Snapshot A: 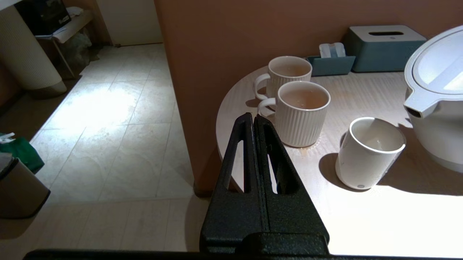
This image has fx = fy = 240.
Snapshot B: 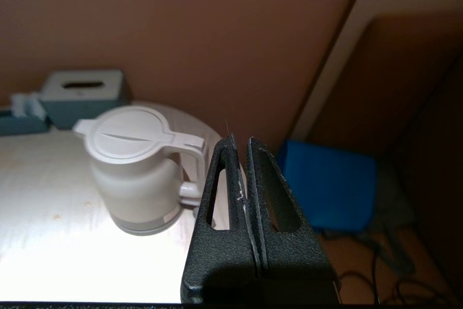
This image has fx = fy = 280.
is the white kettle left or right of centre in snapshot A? right
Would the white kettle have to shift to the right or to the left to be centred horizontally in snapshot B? right
